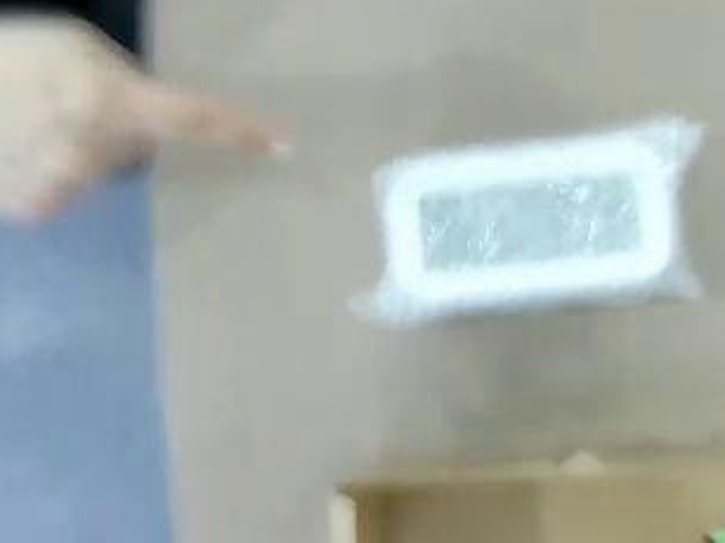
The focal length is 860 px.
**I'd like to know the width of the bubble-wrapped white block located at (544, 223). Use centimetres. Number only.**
8.2

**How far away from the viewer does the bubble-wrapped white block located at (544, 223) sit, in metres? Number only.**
0.413

